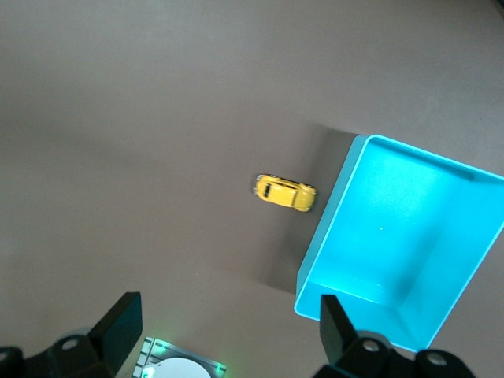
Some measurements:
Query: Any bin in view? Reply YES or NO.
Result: YES
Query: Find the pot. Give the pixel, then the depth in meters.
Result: Not in this picture
